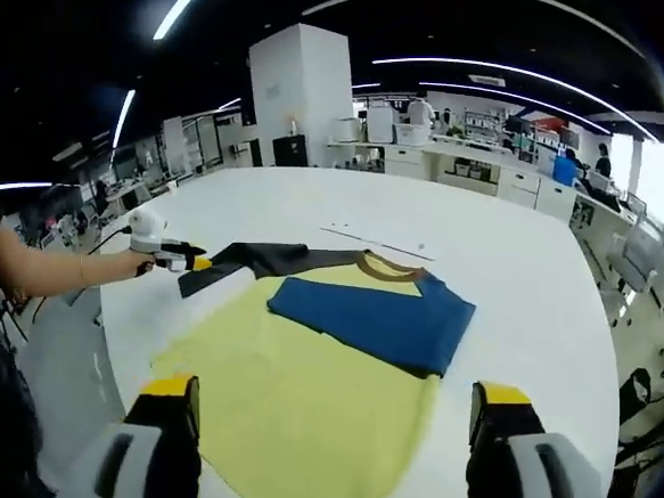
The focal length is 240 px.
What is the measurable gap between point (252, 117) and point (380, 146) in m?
2.023

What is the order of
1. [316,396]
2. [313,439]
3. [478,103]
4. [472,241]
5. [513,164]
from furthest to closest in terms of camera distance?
[478,103] > [513,164] > [472,241] > [316,396] > [313,439]

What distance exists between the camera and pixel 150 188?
4.390 meters

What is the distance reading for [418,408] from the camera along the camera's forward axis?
208 millimetres

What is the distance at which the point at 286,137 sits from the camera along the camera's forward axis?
8.565ft

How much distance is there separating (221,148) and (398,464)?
273.48 inches

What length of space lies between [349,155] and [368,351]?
9.827 ft

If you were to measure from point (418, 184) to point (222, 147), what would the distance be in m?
6.269

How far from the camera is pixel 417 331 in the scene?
0.299 m

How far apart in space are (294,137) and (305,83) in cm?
71.6

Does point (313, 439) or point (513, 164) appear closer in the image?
point (313, 439)

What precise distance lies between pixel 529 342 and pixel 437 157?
2.763 meters

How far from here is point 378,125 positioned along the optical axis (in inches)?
88.23

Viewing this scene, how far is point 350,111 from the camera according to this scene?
3.082 metres

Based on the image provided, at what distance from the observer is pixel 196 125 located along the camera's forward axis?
5099mm

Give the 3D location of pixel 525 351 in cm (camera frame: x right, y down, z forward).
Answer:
(28.3, 14.0, 24.1)

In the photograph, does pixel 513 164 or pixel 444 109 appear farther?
pixel 444 109

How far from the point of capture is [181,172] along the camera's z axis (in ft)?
16.888

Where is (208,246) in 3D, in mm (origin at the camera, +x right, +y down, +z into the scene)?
(-331, -12, 589)

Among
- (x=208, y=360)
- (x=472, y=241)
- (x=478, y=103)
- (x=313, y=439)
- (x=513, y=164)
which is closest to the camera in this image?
(x=313, y=439)

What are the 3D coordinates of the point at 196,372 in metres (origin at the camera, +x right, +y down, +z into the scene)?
(-0.188, 0.166, 0.262)

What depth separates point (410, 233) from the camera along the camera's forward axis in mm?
560
